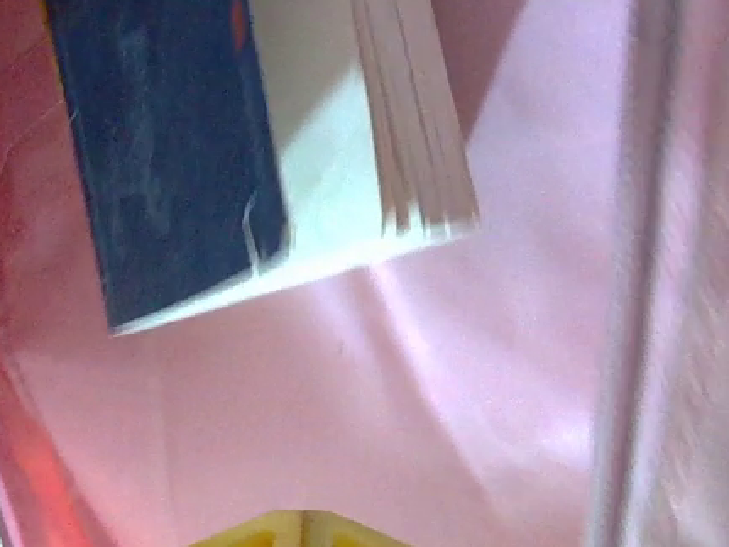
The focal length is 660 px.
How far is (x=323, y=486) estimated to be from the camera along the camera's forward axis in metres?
0.213

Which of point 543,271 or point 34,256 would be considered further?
point 34,256

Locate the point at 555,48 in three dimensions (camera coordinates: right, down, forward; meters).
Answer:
(0.039, -0.046, 0.144)

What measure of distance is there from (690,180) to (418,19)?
0.068 metres

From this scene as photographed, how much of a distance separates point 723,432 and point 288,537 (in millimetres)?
104

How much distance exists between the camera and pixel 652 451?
0.152m

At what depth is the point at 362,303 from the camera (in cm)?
18.7

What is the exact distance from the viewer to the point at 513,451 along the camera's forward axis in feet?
0.568

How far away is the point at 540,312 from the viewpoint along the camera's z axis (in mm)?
163

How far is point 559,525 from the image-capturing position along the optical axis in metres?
0.168

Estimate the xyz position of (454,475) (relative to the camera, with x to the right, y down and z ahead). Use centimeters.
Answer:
(2.4, 5.6, 18.4)

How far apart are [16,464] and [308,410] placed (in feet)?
0.503

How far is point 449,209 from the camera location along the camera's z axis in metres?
0.108

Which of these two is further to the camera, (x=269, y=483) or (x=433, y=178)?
(x=269, y=483)

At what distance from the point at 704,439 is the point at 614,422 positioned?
0.018 meters

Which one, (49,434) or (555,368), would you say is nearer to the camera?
(555,368)

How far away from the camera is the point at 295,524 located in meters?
0.084
